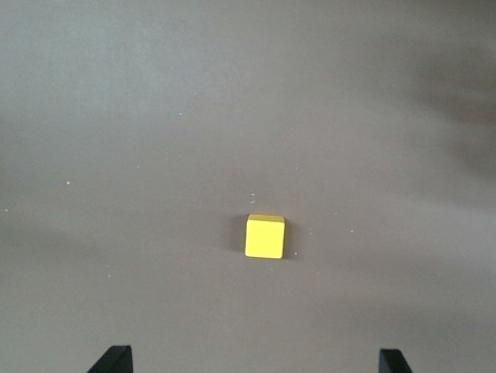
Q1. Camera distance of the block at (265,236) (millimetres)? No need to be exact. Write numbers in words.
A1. five hundred sixty millimetres

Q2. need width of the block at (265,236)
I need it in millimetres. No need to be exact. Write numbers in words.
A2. fifty-three millimetres

